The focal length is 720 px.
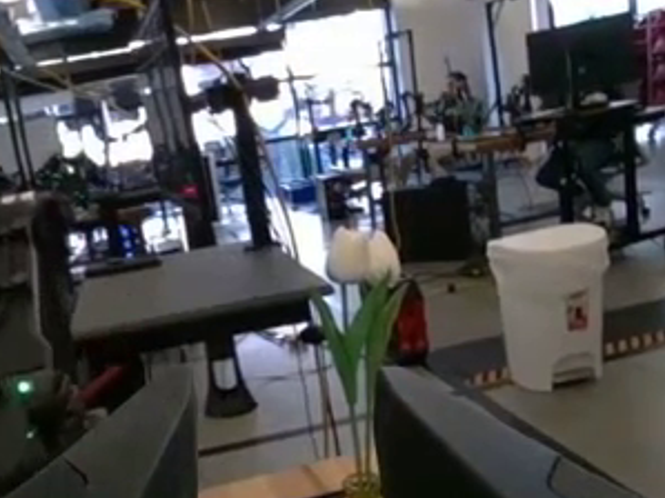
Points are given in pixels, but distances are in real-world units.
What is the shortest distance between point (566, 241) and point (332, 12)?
3496 millimetres

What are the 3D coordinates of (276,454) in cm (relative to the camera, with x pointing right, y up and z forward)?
(-22.1, -80.2, 277.9)

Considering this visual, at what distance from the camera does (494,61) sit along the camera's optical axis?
231.91 inches

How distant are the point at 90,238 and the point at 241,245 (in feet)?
7.41

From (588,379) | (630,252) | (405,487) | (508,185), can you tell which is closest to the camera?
(405,487)

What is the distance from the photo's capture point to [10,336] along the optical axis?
0.50 m

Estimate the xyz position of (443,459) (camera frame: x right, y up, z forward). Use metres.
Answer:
(0.012, -0.023, 0.080)

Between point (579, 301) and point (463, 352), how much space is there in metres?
0.75

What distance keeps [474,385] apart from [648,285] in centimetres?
157.3

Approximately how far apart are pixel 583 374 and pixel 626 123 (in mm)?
2283

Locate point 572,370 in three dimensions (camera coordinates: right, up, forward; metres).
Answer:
(0.973, -0.504, 3.130)

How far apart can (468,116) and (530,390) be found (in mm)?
3012

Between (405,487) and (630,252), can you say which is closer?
(405,487)

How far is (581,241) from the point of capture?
9.899 feet

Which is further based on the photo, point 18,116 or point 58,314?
point 18,116

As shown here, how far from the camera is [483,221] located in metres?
5.42

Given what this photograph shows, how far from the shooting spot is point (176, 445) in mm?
80

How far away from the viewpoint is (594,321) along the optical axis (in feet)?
10.25

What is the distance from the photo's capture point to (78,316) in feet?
4.13

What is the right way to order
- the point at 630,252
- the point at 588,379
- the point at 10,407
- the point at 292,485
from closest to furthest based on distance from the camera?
the point at 10,407 < the point at 292,485 < the point at 588,379 < the point at 630,252

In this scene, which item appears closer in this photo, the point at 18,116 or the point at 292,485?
the point at 292,485

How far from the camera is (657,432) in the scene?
267.4cm

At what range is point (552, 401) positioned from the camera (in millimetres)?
3013
